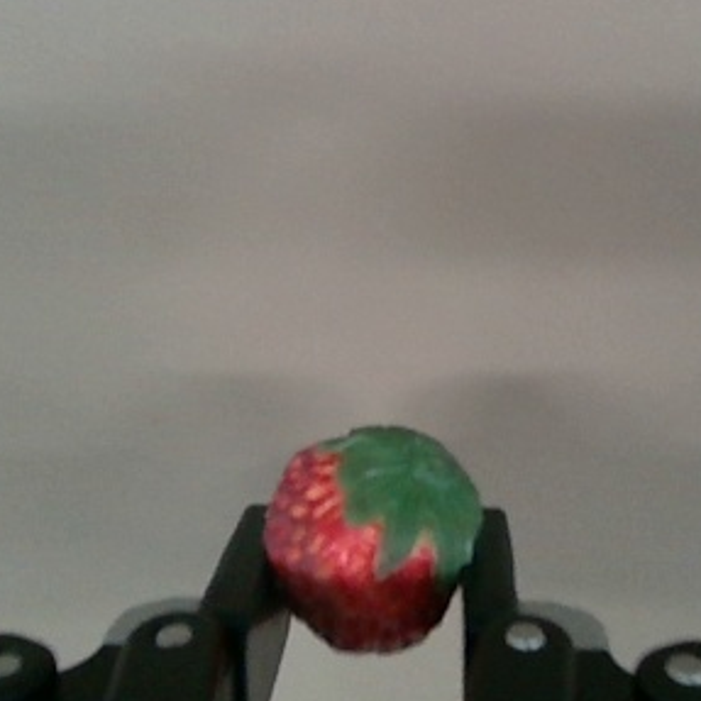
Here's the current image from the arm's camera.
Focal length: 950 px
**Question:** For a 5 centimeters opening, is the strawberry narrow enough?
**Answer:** yes

